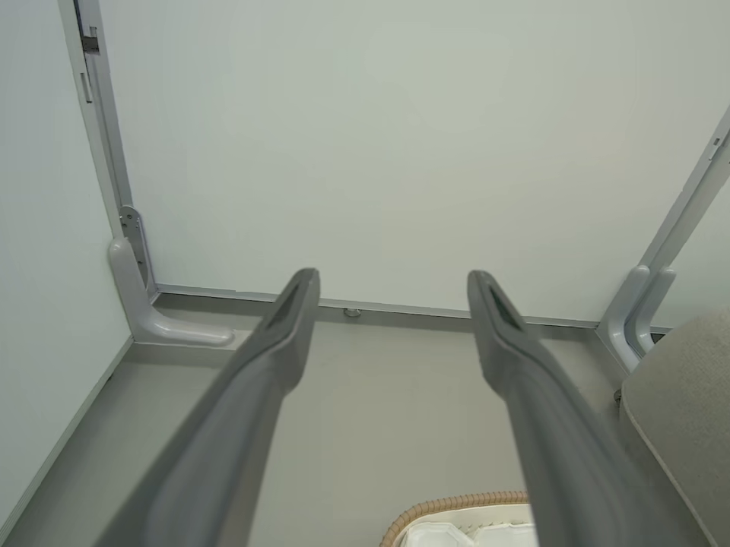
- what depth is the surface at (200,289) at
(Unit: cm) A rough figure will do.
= 76
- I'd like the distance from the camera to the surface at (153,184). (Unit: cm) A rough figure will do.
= 64
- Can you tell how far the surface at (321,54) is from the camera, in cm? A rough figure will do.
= 54
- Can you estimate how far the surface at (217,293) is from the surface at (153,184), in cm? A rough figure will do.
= 23
